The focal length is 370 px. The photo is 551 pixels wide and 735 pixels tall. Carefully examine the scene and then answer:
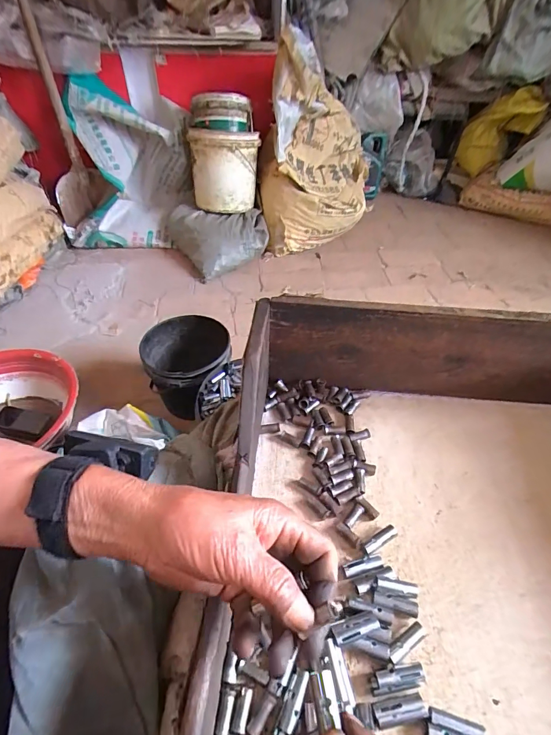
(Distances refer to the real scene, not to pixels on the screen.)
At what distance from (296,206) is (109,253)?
772 millimetres

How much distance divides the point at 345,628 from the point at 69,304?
4.261 feet

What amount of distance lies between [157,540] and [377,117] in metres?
2.46

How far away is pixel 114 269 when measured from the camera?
4.445 ft

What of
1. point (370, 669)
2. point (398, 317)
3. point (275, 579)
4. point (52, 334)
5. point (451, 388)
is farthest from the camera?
point (52, 334)

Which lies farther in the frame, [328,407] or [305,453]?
[328,407]

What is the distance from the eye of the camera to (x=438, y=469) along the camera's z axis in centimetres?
40.9

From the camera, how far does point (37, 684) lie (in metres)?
0.27

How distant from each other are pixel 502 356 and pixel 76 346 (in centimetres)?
110.7

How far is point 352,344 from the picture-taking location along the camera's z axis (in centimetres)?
43.1

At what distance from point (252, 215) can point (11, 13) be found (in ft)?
2.89

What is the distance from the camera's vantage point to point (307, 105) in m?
1.51

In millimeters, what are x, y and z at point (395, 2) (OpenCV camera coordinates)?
(557, -1701, 1727)

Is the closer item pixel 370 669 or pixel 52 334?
pixel 370 669

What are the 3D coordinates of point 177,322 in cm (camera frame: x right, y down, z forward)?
(-24.8, -11.5, 93.6)

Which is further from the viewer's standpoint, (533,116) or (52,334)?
(533,116)

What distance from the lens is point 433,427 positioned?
451 mm

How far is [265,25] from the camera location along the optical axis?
69.57 inches

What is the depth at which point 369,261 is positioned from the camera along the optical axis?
5.133ft

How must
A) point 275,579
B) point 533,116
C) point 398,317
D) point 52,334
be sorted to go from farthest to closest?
point 533,116, point 52,334, point 398,317, point 275,579

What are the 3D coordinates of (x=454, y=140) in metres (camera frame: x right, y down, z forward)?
(0.982, -1.246, 2.037)

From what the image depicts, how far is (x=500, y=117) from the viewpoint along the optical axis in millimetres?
1957

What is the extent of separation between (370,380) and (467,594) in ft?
0.79
